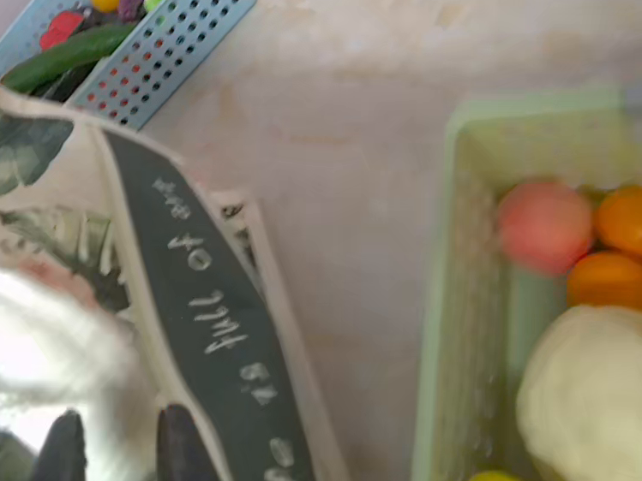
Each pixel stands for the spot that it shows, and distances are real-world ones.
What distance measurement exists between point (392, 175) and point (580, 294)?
125 mm

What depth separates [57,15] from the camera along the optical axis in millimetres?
568

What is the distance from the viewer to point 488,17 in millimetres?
413

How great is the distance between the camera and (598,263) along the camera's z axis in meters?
0.32

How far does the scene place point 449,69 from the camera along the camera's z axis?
413 mm

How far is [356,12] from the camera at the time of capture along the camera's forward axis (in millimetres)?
461

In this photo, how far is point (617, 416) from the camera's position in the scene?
262 mm

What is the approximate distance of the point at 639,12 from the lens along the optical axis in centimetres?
37.6

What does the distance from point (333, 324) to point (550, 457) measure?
0.453 ft

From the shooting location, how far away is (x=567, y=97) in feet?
0.94

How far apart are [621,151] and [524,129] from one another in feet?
0.12

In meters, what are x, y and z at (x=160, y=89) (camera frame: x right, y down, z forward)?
(-0.142, -0.127, 0.507)

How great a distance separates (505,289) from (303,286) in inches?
4.50

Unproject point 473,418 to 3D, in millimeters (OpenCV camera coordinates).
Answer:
(57, 67, 305)

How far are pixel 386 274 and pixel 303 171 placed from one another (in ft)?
0.30

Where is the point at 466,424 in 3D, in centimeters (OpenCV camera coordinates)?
(5.3, 6.8, 29.7)

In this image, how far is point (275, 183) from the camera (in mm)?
440
